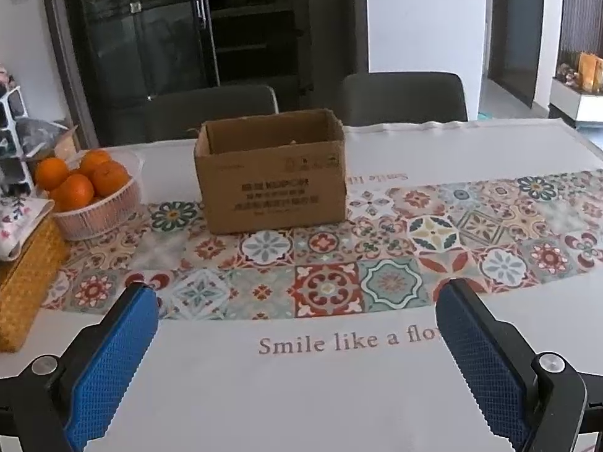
Seen through the front of a slide of this image, which side holds the woven basket at 11,296, left or right?
Left.
Which half of the picture (left or right) would you mask so that the part of the woven basket at 11,296 disappears?
Left.
